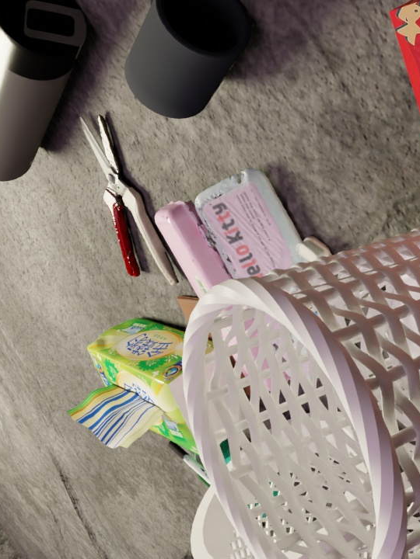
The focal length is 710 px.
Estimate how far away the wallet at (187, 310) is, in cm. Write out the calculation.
Edges: (190, 295), (247, 396)
Physical size across the line of sight: about 12.7 cm
Size in pixels = sqrt((247 - 190)^2 + (396 - 295)^2) = 116 px
Depth = focal length * physical size / size in pixels = 710 * 12.7 / 116 = 77.7 cm
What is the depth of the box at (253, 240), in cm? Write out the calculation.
Edges: (195, 293), (318, 240)
Physical size across the line of sight: about 12.2 cm
Size in pixels = sqrt((318 - 195)^2 + (293 - 240)^2) = 134 px
Depth = focal length * physical size / size in pixels = 710 * 12.2 / 134 = 64.6 cm
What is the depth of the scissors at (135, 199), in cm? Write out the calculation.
Edges: (97, 116), (173, 285)
Physical size across the line of sight: about 19.9 cm
Size in pixels = sqrt((173 - 97)^2 + (285 - 116)^2) = 185 px
Depth = focal length * physical size / size in pixels = 710 * 19.9 / 185 = 76.4 cm
